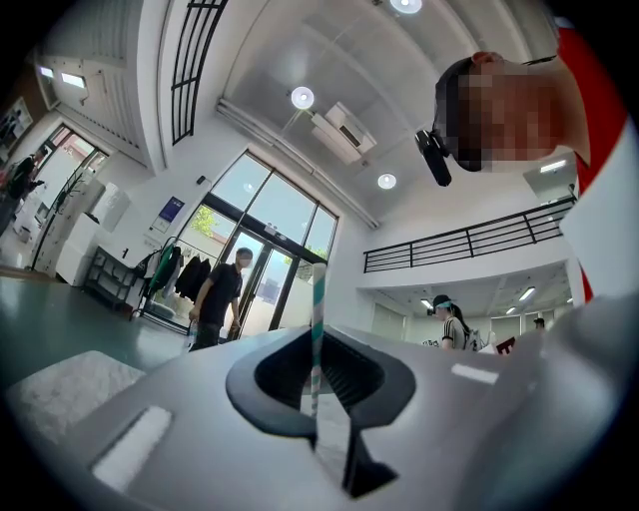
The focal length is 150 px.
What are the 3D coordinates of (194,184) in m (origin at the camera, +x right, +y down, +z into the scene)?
(-2.310, -1.298, 2.231)

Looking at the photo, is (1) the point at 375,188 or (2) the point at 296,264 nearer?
(2) the point at 296,264

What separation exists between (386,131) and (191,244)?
5.536 m

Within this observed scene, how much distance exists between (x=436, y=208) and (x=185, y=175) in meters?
6.156

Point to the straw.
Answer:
[318, 309]

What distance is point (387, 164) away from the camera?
419.3cm

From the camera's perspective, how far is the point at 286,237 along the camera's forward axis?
11.863 ft

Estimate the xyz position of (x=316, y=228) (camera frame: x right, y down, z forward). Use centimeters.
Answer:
(-2.6, -72.9, 436.9)

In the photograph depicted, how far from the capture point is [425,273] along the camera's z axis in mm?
3189

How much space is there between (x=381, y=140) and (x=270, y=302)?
5326 millimetres

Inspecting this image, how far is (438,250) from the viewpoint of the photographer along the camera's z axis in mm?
3203

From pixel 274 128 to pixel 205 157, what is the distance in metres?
2.212

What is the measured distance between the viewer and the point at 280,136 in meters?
3.160

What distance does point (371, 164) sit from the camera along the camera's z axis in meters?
4.347

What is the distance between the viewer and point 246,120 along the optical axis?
2.747m

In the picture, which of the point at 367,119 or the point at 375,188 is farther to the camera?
the point at 375,188

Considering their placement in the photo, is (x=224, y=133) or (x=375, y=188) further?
(x=375, y=188)

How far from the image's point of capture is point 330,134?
10.476 feet
